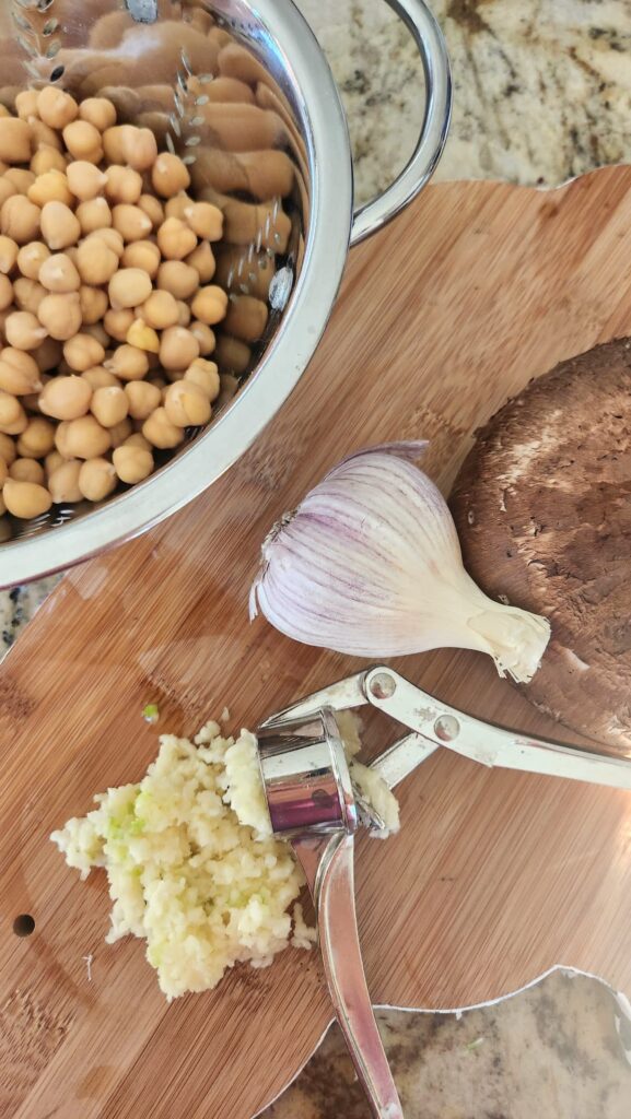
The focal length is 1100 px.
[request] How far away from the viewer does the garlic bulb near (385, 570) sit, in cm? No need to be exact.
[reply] Depth: 25 centimeters.
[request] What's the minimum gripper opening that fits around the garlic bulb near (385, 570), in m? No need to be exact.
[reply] The garlic bulb near (385, 570): about 0.05 meters.
